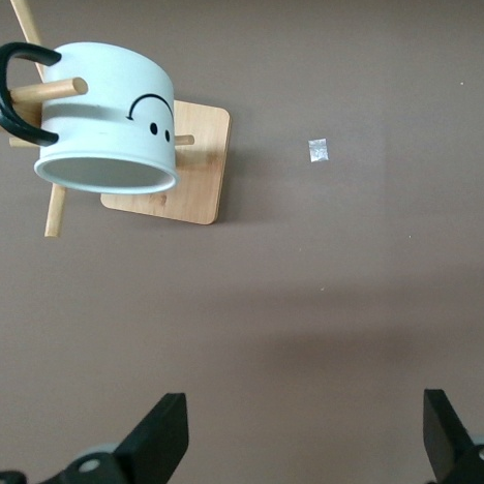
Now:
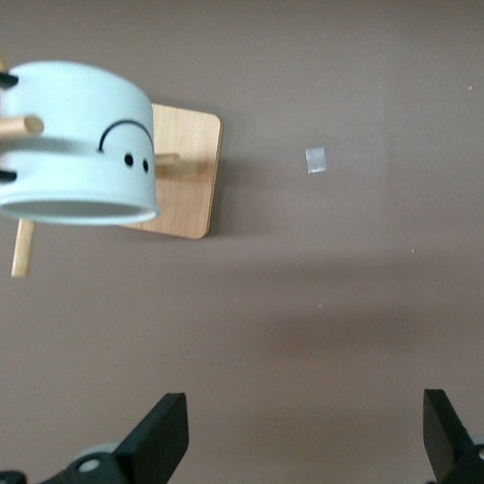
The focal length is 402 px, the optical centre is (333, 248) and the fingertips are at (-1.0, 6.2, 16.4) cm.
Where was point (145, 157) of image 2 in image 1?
[167, 128]
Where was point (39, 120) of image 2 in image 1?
[85, 82]
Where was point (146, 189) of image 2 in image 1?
[167, 156]
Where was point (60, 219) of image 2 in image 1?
[88, 188]
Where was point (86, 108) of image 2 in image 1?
[118, 81]
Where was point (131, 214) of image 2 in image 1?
[152, 184]
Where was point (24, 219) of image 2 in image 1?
[57, 185]
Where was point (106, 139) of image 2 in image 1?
[134, 108]
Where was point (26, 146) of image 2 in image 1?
[66, 112]
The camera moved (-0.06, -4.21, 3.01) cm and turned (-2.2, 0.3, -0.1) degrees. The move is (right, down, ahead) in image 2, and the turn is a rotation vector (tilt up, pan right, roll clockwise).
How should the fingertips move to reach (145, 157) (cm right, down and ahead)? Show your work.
Match in image 1: (167, 128)
Lens distortion: small
Corrected for the turn = (167, 128) rotated by (2.2, -0.3, 0.1) degrees = (163, 110)
Shift in y = 110 - 157 = -47 px
Pixels from centre = 110 - 248 = -138 px
Depth = (focal length * move down - pixels from centre * move ahead) / shift = (402 * (-4.21) - (-138) * 3.01) / (-47) = (-1692.42 - (-415.38)) / (-47) = -1277.04 / (-47) = 27.2 cm
Right of the camera = (x - centre x) * depth / focal length = (145 - 333) * 27.2 / 402 = -12.7 cm
Down from the camera = (y - centre y) * depth / focal length = (157 - 248) * 27.2 / 402 = -6.2 cm
From the fingertips = (right, down, depth) - fingertips = (-12.7, -6.2, 27.2) - (-1.0, 6.2, 16.4) = (-11.7, -12.4, 10.8) cm
Between the fingers? no
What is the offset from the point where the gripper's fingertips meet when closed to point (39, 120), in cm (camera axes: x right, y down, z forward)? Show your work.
Match in image 1: (85, 82)
Lens distortion: small
Corrected for the turn = (85, 82) rotated by (2.2, -0.3, 0.1) degrees = (78, 63)
Shift in y = 63 - 120 = -57 px
Pixels from centre = 63 - 248 = -185 px
Depth = (focal length * move down - pixels from centre * move ahead) / shift = (402 * (-4.21) - (-185) * 3.01) / (-57) = (-1692.42 - (-556.85)) / (-57) = -1135.57 / (-57) = 19.9 cm
Right of the camera ≈ -14.7 cm
Down from the camera ≈ -6.4 cm
From the fingertips = (right, down, depth) - fingertips = (-14.7, -6.4, 19.9) - (-1.0, 6.2, 16.4) = (-13.7, -12.6, 3.5) cm
Between the fingers? no
